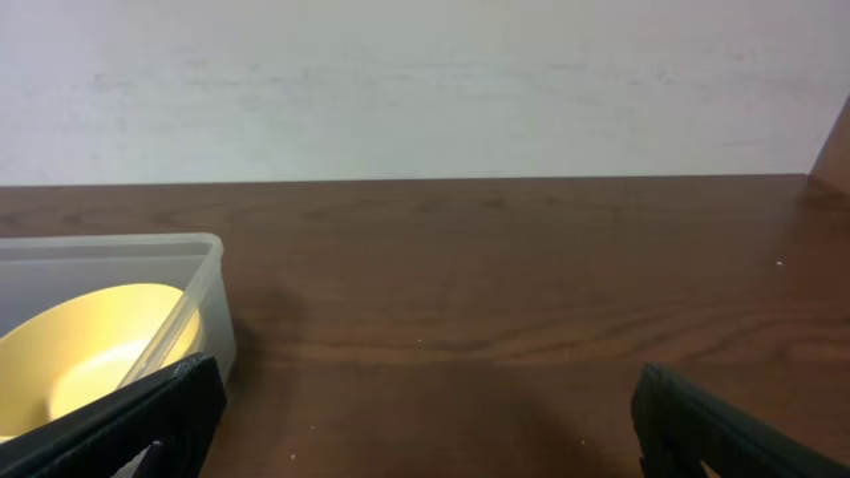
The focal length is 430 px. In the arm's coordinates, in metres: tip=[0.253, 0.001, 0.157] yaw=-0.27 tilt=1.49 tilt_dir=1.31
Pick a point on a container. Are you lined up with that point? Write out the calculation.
Container: at (199, 306)
Going straight down, the gripper lands: below the image
Gap right in the image ≈ -0.146 m
Gap up in the image ≈ 0.146 m
Image right, in the arm's axes = (cos(yaw), sin(yaw)) = (cos(-0.27), sin(-0.27)) = (0.964, -0.267)
Image up, in the arm's axes = (-sin(yaw), cos(yaw)) = (0.267, 0.964)
Move = gap right · image right + gap up · image up = -0.146 · (0.964, -0.267) + 0.146 · (0.267, 0.964) = (-0.102, 0.180) m
New position = tip + move = (0.253, 0.001) + (-0.102, 0.180) = (0.151, 0.181) m
Distance to move = √((-0.102)² + 0.180²) = 0.207 m
Lined up (within 0.02 m)? 0.207 ≥ 0.02, so no
